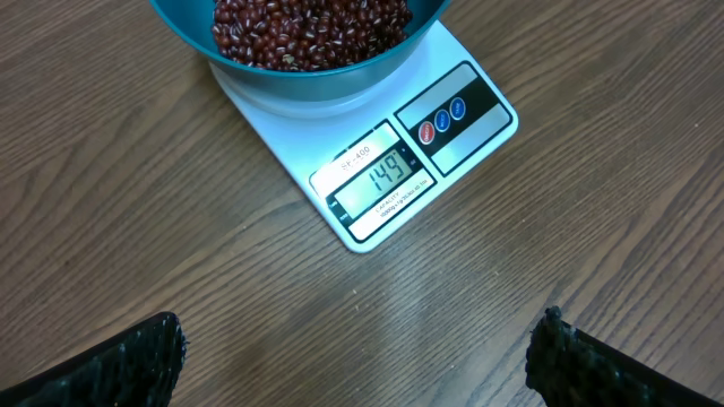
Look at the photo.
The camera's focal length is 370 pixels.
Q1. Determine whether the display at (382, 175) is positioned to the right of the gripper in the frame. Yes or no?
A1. yes

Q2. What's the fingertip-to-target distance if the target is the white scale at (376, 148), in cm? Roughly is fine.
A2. Around 17 centimeters, I'd say.

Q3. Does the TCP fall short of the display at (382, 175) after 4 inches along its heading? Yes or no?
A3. yes

